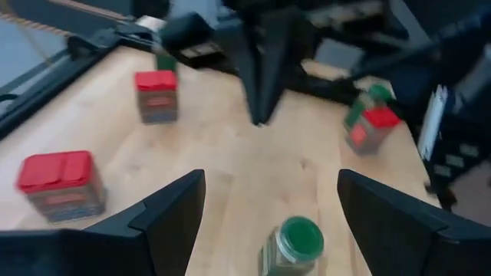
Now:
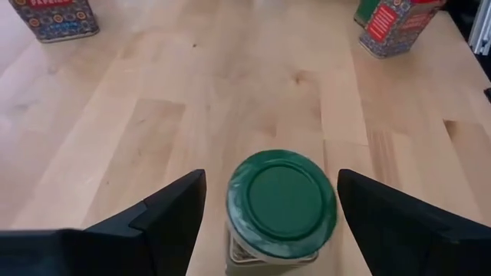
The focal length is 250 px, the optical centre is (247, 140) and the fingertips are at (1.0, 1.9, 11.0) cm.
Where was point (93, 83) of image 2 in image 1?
[177, 156]
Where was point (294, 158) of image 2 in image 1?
[303, 220]
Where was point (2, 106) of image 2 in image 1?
[123, 166]
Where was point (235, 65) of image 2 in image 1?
[264, 151]
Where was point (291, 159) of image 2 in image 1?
[302, 221]
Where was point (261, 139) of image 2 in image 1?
[280, 204]
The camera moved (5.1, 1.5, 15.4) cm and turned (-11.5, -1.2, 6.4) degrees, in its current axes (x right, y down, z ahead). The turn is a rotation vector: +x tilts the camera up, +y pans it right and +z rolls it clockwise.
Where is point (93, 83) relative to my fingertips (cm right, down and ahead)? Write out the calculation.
In image 1: (177, 156)
Lens distortion: small
Without the rotation = (177, 156) rotated by (11.5, 1.2, -6.4) degrees = (182, 113)
Shift in x = 182 - 93 = 89 px
Pixels from centre = 182 - 247 = -65 px
Depth = (focal length * move right - pixels from centre * move ahead) / shift = (250 * 5.1 - (-65) * 15.4) / 89 = (1275 - (-1001)) / 89 = 2276 / 89 = 25.6 cm
Right of the camera = (x - centre x) * depth / focal length = (93 - 247) * 25.6 / 250 = -15.8 cm
Down from the camera = (y - centre y) * depth / focal length = (83 - 140) * 25.6 / 250 = -5.8 cm
From the fingertips = (right, down, depth) - fingertips = (-15.8, -5.8, 25.6) - (1.0, 1.9, 11.0) = (-16.8, -7.7, 14.6) cm
Would closing now pinch that exact spot? no
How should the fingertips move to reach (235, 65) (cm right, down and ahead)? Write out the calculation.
In image 1: (264, 151)
Lens distortion: small
Without the rotation = (264, 151) rotated by (11.5, 1.2, -6.4) degrees = (268, 98)
Shift in x = 268 - 235 = 33 px
Pixels from centre = 268 - 247 = 21 px
Depth = (focal length * move right - pixels from centre * move ahead) / shift = (250 * 5.1 - 21 * 15.4) / 33 = (1275 - 323.4) / 33 = 951.6 / 33 = 28.8 cm
Right of the camera = (x - centre x) * depth / focal length = (235 - 247) * 28.8 / 250 = -1.4 cm
Down from the camera = (y - centre y) * depth / focal length = (65 - 140) * 28.8 / 250 = -8.6 cm
From the fingertips = (right, down, depth) - fingertips = (-1.4, -8.6, 28.8) - (1.0, 1.9, 11.0) = (-2.4, -10.5, 17.8) cm
Would closing now pinch that exact spot? no
